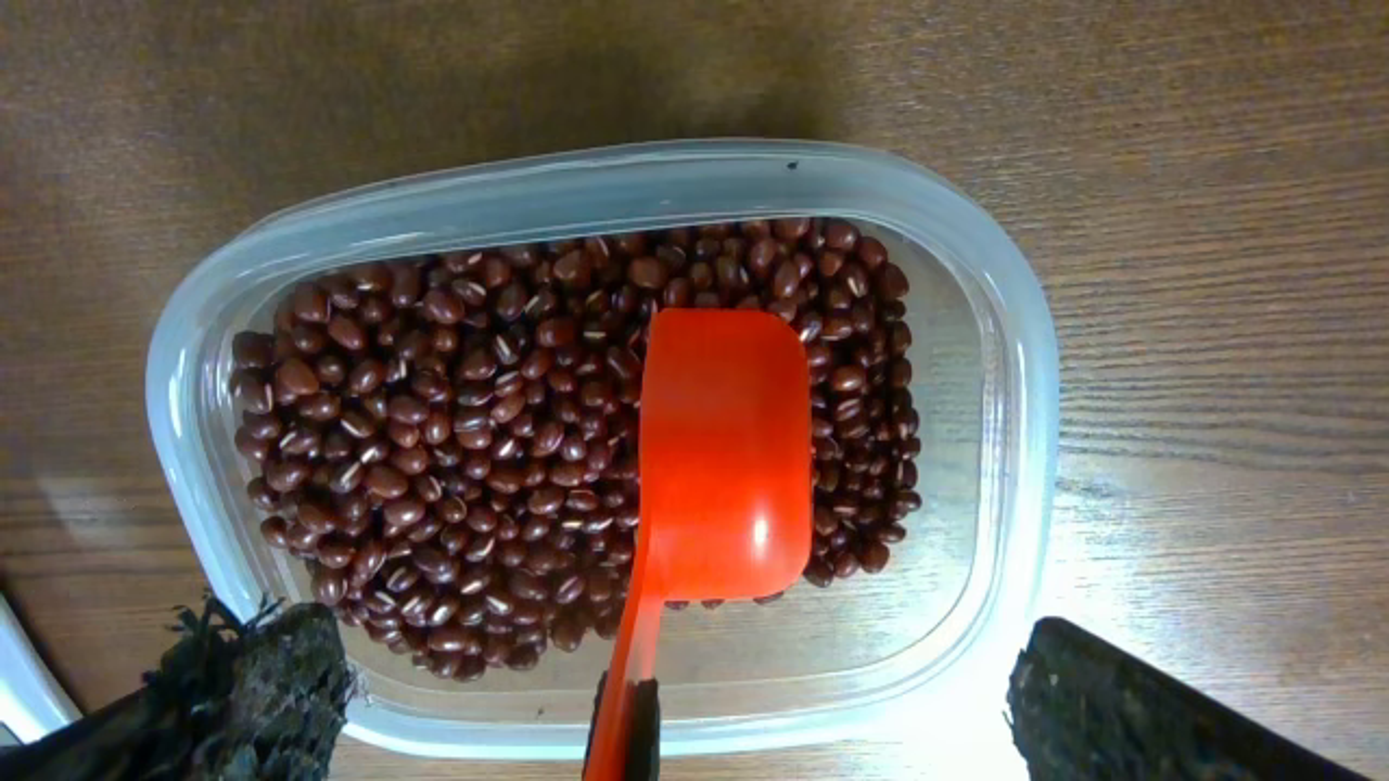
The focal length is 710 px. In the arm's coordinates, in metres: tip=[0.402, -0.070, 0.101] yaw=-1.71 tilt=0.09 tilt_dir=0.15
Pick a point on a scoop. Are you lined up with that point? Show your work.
Scoop: pixel (725, 380)
Spot straight below the gripper: (693, 529)
Error right in the image ≈ 0.005 m
Error up in the image ≈ 0.024 m
Image right, in the arm's axes = (cos(yaw), sin(yaw)) = (cos(-1.71), sin(-1.71)) = (-0.139, -0.990)
Image up, in the arm's axes = (-sin(yaw), cos(yaw)) = (0.990, -0.139)
Move = error right × image right + error up × image up = 0.005 × (-0.139, -0.990) + 0.024 × (0.990, -0.139) = (0.023, -0.008) m
Target = tip + move = (0.402, -0.070) + (0.023, -0.008) = (0.425, -0.078) m
Length of the move = √(0.023² + (-0.008)²) = 0.024 m
Lined up (within 0.02 m)? 0.024 ≥ 0.02, so no
